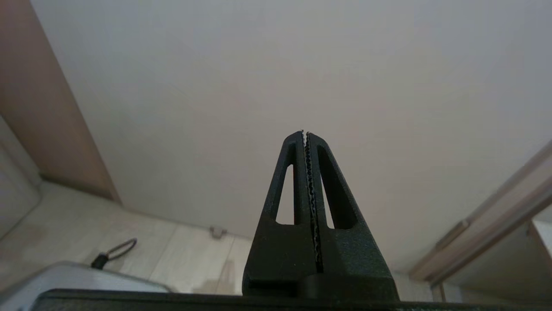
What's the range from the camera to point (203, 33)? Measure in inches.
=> 17.3 inches
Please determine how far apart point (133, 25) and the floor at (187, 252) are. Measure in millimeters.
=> 653 millimeters
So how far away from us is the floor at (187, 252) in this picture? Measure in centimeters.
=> 85.8 centimeters
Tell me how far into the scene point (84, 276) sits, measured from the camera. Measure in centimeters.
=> 55.7 centimeters
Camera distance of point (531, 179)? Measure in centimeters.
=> 49.7 centimeters
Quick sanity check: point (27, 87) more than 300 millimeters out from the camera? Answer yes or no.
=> Yes
